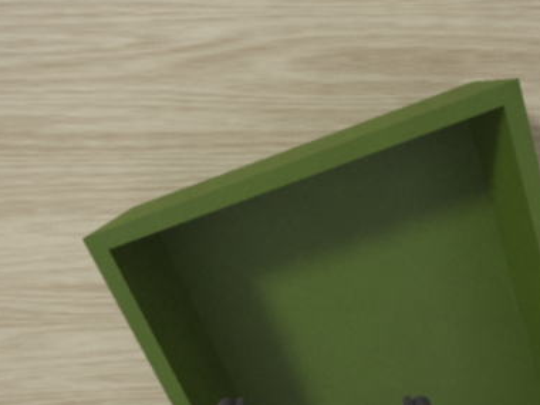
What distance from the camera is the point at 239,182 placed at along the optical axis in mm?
184

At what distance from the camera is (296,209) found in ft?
0.772

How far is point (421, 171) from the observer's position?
8.86 inches

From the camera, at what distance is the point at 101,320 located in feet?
0.860

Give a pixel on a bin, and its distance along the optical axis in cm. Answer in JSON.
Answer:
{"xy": [375, 328], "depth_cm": 24.6}

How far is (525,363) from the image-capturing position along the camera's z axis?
24.2 centimetres

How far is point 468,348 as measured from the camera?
0.243 metres

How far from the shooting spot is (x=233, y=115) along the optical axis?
23.1 centimetres
